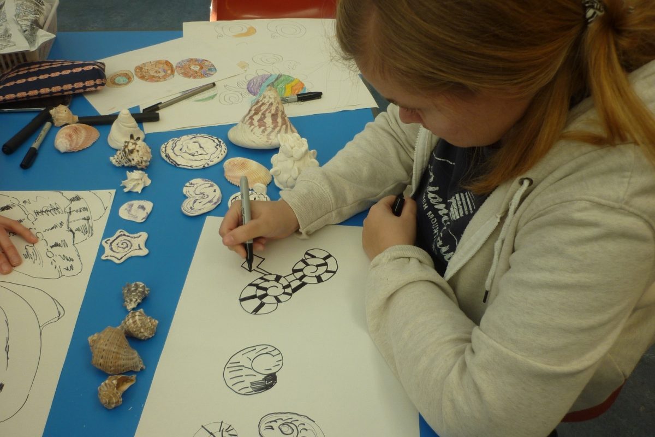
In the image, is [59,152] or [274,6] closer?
[59,152]

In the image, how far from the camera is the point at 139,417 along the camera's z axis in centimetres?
58

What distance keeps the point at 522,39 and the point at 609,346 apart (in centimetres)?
32

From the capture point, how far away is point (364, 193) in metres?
0.86

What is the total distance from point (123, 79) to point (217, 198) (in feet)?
1.50

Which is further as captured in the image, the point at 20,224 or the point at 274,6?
the point at 274,6

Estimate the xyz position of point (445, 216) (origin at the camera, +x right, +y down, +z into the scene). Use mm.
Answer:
(183, -3, 767)

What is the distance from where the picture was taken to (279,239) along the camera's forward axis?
2.67ft

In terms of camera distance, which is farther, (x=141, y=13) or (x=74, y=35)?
(x=141, y=13)

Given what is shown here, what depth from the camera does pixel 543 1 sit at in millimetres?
440

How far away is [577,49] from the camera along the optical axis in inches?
19.3

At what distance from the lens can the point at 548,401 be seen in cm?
51

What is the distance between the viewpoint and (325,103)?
3.53 ft

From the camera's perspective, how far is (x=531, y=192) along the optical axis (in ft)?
1.80

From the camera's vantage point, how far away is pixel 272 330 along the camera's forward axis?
2.23ft

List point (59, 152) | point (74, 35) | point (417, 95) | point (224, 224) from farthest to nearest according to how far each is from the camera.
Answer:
point (74, 35), point (59, 152), point (224, 224), point (417, 95)

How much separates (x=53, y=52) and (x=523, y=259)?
1.18m

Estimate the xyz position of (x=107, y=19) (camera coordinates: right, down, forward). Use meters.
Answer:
(-1.16, -1.04, 2.60)

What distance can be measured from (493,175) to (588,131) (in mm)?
118

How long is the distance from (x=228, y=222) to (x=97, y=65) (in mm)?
552

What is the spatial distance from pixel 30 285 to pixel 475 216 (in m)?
0.64

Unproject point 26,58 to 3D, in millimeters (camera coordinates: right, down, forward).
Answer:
(-664, -353, 1091)

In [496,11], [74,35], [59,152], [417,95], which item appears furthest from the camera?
[74,35]
